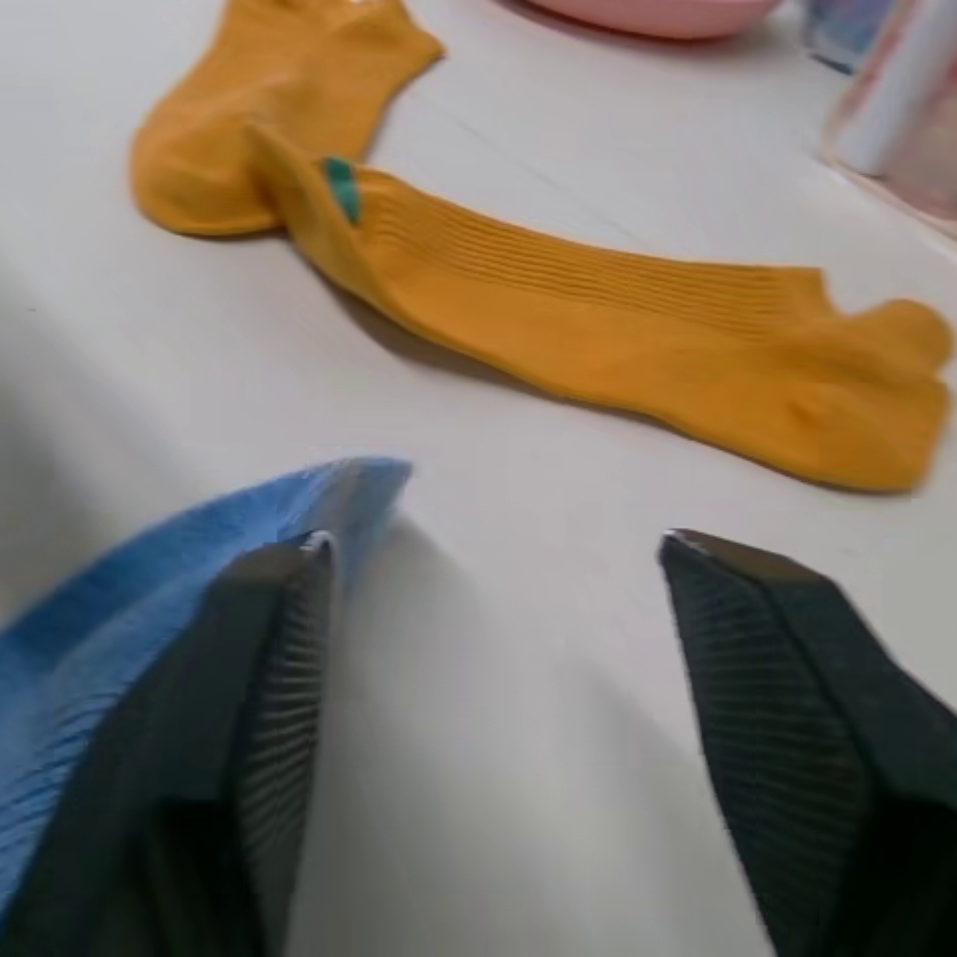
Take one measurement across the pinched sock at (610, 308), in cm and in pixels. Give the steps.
Real size ≈ 19.9 cm
Edges: (273, 198), (944, 418)
Apparent size = √((944 - 273)² + (418 - 198)²) = 706 px
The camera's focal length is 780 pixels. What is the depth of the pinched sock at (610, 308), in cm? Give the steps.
Depth = focal length × real size / apparent size = 780 × 19.9 / 706 = 22.0 cm
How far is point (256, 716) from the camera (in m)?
0.064
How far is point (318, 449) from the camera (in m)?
0.173
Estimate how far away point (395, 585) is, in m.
0.151
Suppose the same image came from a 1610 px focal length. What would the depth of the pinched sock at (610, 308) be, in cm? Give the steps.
Depth = focal length × real size / apparent size = 1610 × 19.9 / 706 = 45.4 cm
